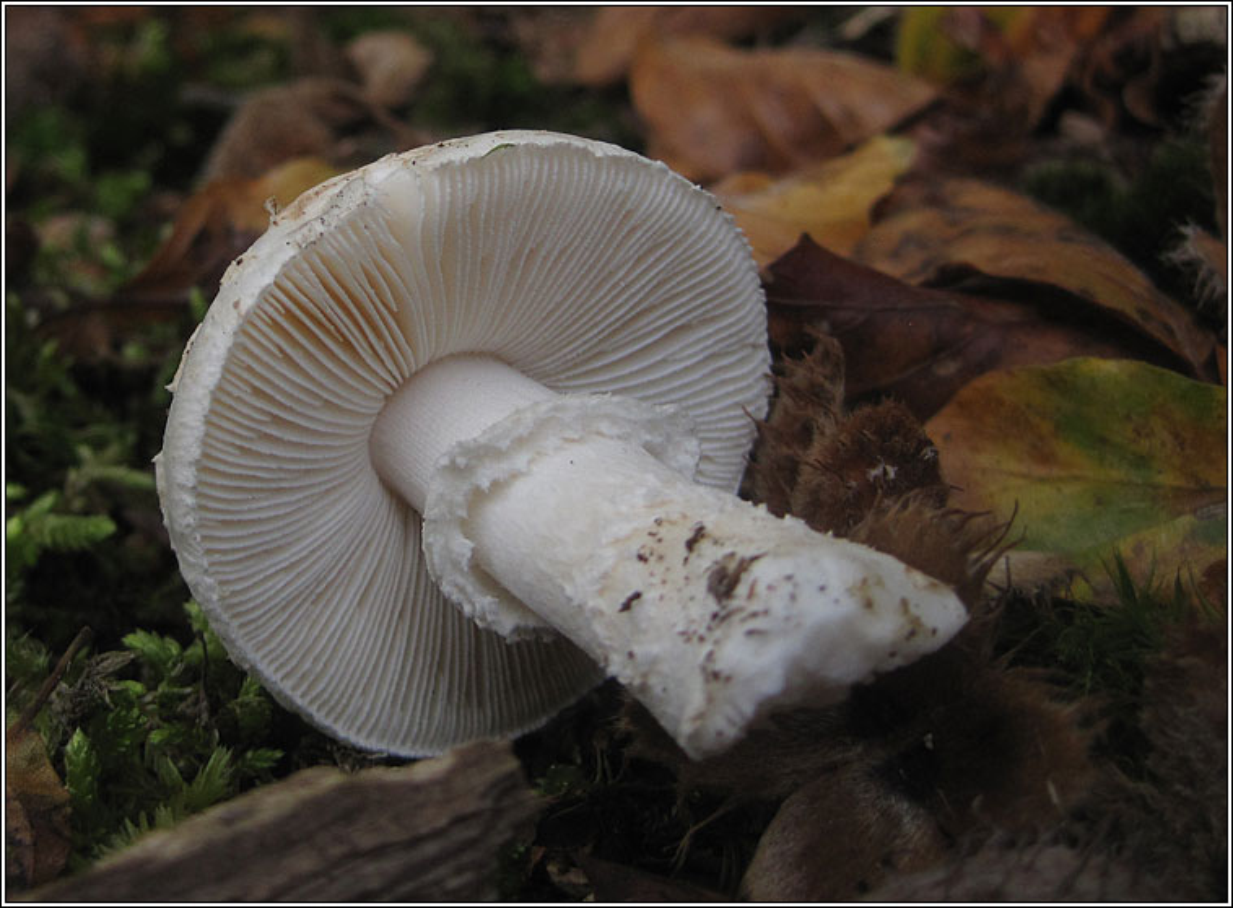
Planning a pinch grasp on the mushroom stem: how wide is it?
0.7 inches.
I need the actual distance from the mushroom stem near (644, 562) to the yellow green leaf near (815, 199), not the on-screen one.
3.6 inches.
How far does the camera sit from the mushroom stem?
6.1 inches.
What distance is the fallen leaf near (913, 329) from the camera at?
7.5 inches.
